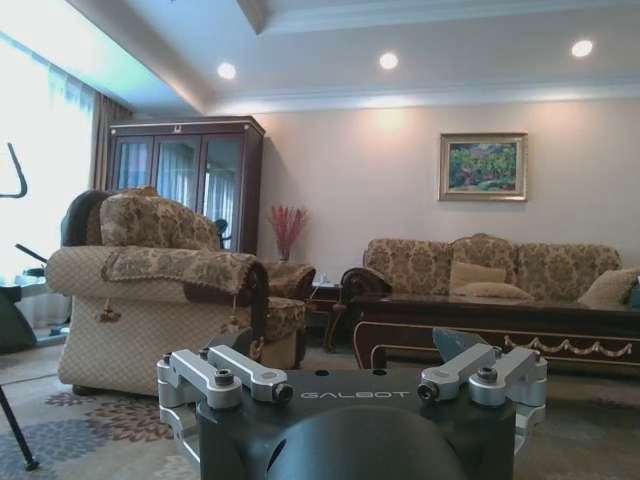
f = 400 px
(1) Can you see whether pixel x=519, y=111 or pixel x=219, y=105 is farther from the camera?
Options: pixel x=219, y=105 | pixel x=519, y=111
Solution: pixel x=219, y=105
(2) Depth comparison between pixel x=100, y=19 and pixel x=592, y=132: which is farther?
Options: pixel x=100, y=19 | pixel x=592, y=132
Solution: pixel x=592, y=132
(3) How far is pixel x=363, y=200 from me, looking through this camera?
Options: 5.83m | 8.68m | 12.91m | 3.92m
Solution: 3.92m
